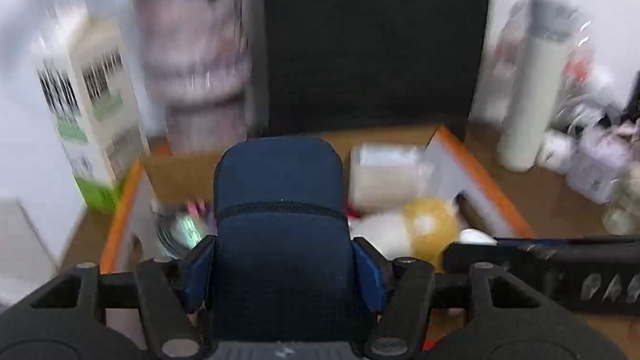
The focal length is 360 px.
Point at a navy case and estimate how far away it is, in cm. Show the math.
Pixel: (278, 218)
Endpoints: (215, 239), (349, 239)
Size in the image = 349 - 215 = 134 px
Real size: about 4.9 cm
Depth = focal length * real size / size in the image = 360 * 4.9 / 134 = 13.2 cm
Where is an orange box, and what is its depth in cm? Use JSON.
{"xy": [495, 189], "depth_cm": 28.5}
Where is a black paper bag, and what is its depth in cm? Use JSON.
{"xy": [376, 17], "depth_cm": 34.5}
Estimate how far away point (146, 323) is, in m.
0.067
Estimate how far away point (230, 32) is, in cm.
35.7
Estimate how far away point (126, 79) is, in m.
0.329
